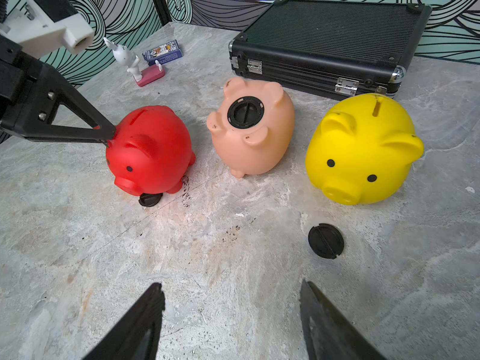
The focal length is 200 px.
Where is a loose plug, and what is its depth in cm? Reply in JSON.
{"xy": [325, 241], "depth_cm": 23.7}
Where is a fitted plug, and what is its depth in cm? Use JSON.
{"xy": [245, 112], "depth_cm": 24.1}
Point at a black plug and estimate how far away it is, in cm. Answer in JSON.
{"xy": [149, 199], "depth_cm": 30.7}
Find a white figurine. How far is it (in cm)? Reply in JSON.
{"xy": [128, 61], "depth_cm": 45.6}
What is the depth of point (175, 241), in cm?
27.1
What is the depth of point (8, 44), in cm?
17.1
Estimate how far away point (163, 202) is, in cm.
30.6
